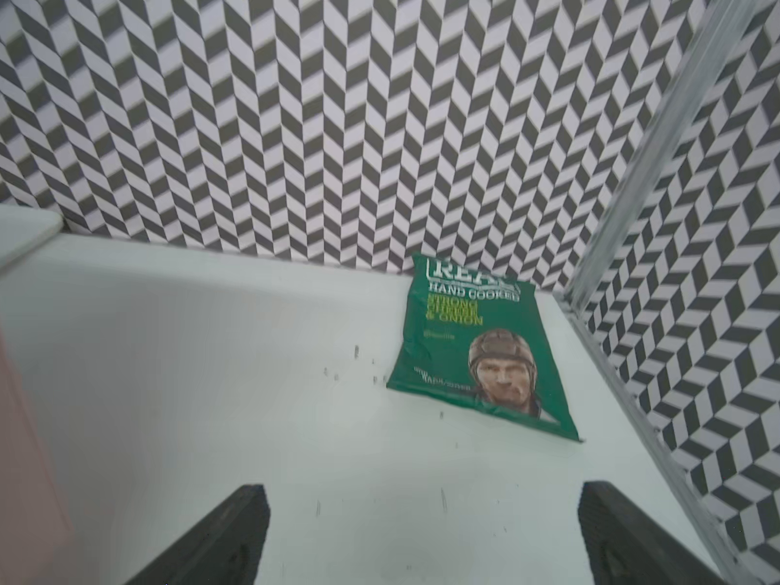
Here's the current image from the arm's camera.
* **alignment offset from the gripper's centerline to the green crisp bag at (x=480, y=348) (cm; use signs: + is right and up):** [+8.7, -12.0]
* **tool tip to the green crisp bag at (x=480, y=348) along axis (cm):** 24.4
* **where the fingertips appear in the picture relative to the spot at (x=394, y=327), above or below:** below
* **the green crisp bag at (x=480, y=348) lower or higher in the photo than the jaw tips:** higher
